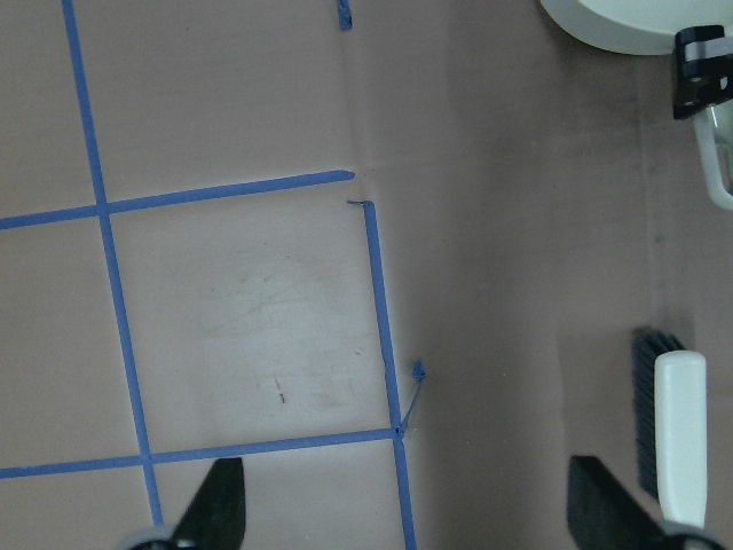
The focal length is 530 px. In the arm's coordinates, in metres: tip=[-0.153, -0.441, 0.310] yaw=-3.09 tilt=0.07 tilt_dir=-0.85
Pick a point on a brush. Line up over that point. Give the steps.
Brush: pixel (682, 424)
Going straight down, the gripper lands at: (401, 319)
Error right in the image ~ 0.220 m
Error up in the image ~ -0.079 m
Image right, in the arm's axes = (cos(yaw), sin(yaw)) = (cos(-3.09), sin(-3.09)) = (-0.999, -0.052)
Image up, in the arm's axes = (-sin(yaw), cos(yaw)) = (0.052, -0.999)
Move = error right * image right + error up * image up = 0.220 * (-0.999, -0.052) + (-0.079) * (0.052, -0.999) = (-0.224, 0.067) m
Target = tip + move = (-0.153, -0.441) + (-0.224, 0.067) = (-0.377, -0.374) m
Distance to move = sqrt((-0.224)**2 + 0.067**2) = 0.234 m
Lined up already (within 0.02 m)? 0.234 >= 0.02, so no
